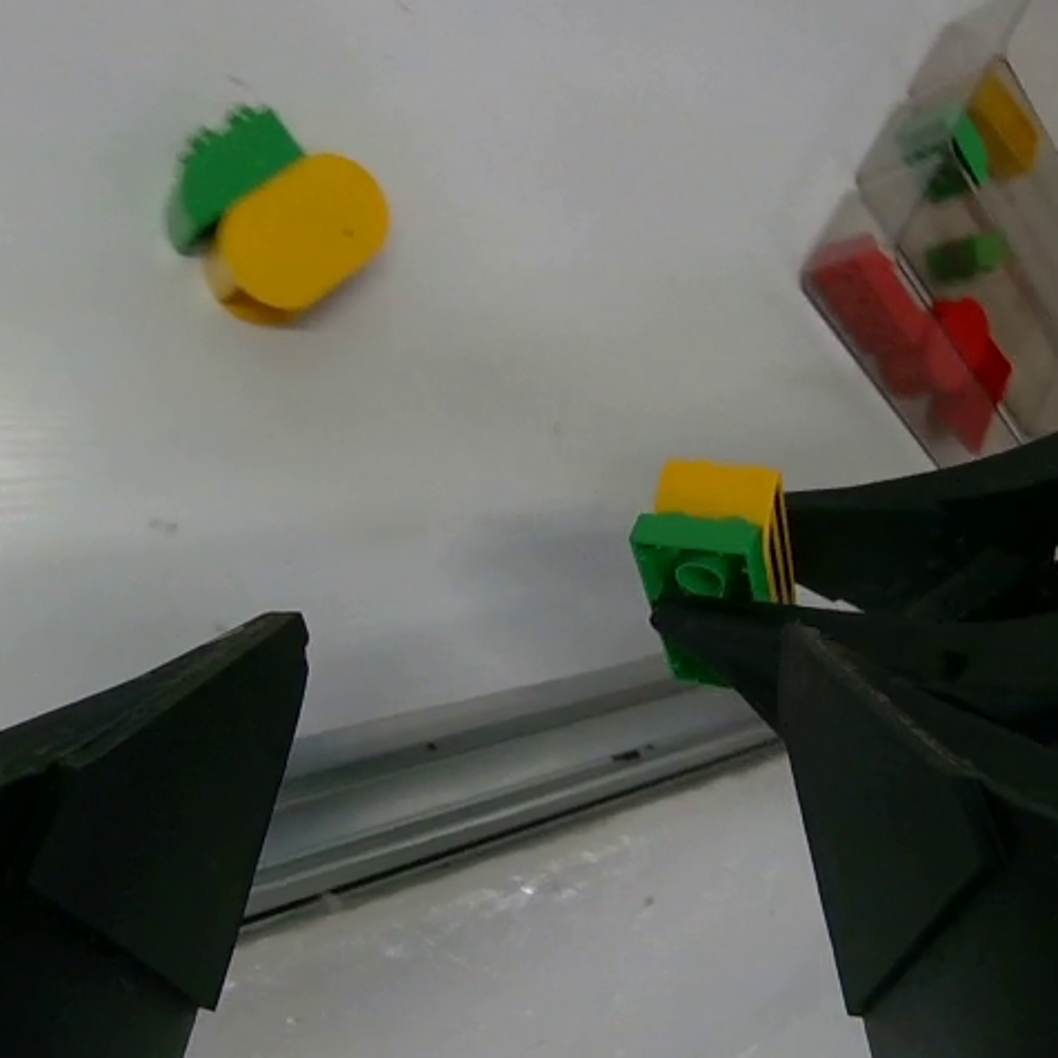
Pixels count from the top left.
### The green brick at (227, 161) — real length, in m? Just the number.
0.048

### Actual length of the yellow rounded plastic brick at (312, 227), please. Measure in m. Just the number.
0.067

